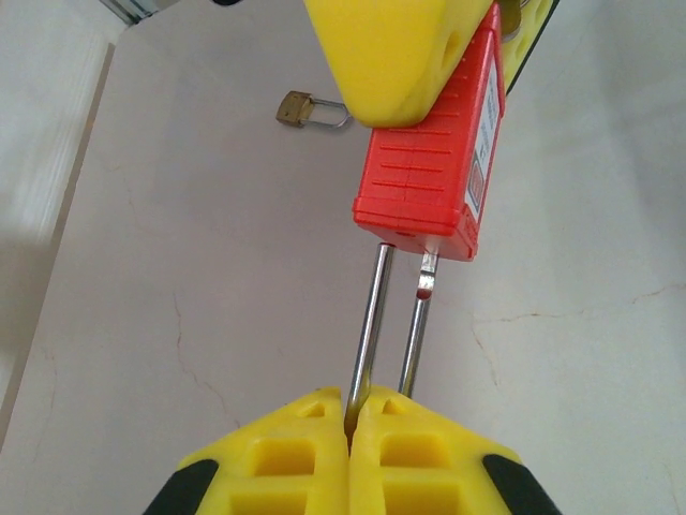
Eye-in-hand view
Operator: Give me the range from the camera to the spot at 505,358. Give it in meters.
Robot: Depth: 0.233 m.
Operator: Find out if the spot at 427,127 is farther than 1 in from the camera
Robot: Yep
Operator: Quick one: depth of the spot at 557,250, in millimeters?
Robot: The spot at 557,250 sits about 238 mm away.
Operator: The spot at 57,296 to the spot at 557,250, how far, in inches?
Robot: My estimate is 19.6 in.
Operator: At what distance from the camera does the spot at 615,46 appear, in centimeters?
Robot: Around 25.8 cm.
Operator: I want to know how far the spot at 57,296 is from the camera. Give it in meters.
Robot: Maybe 0.464 m.
